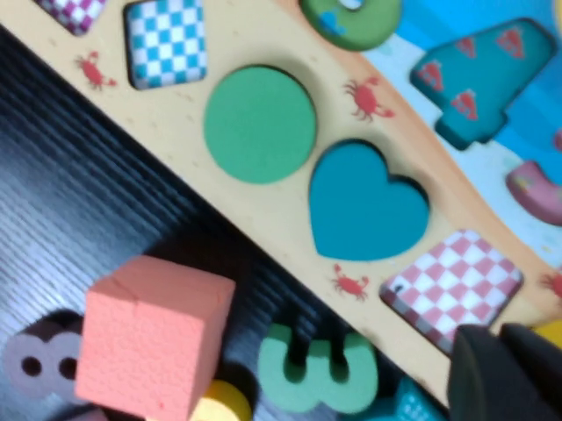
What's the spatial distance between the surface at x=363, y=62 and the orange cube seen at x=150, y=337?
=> approximately 0.092m
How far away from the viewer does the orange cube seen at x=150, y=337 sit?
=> approximately 0.144m
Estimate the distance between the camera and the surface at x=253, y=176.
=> approximately 0.142m
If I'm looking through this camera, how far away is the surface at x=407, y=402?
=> approximately 0.157m
